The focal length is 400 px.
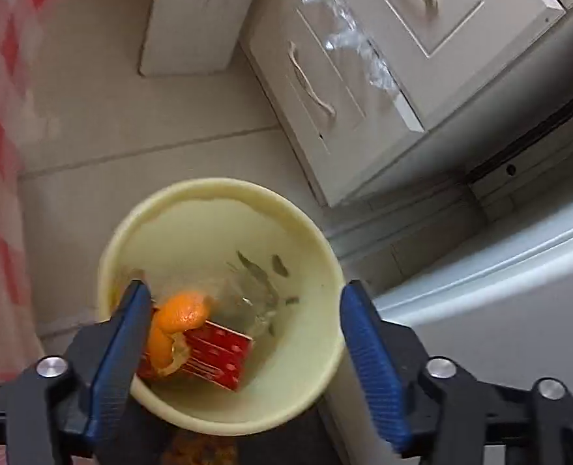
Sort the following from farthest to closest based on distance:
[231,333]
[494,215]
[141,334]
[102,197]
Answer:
[494,215], [102,197], [231,333], [141,334]

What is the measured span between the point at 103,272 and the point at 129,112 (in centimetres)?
43.0

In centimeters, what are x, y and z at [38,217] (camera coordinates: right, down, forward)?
(-34.9, -1.3, 49.0)

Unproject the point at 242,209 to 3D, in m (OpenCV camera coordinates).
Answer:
(-0.040, -0.021, 0.371)

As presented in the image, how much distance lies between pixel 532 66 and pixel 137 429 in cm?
60.9

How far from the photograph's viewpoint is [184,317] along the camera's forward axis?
25.7 centimetres

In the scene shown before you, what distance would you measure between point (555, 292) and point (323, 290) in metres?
0.215

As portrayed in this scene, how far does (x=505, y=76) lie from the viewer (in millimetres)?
352

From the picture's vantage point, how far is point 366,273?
0.725 meters

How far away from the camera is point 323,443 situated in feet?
1.761

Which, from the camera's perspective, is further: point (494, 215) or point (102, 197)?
point (494, 215)

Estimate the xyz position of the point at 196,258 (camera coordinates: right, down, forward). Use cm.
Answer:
(-9.5, 2.9, 42.0)

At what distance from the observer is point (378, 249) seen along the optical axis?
2.485 feet

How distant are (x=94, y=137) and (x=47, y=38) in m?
0.244

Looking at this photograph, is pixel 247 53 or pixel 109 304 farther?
pixel 247 53

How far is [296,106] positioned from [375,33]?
19.8 centimetres

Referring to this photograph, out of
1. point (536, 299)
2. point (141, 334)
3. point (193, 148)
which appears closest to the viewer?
point (141, 334)

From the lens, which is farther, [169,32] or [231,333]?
[169,32]

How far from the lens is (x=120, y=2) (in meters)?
0.674

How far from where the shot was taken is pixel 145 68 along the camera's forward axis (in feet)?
2.059

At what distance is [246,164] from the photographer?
2.227 ft

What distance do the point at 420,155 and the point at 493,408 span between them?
19.90 inches

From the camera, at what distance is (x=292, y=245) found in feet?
1.306
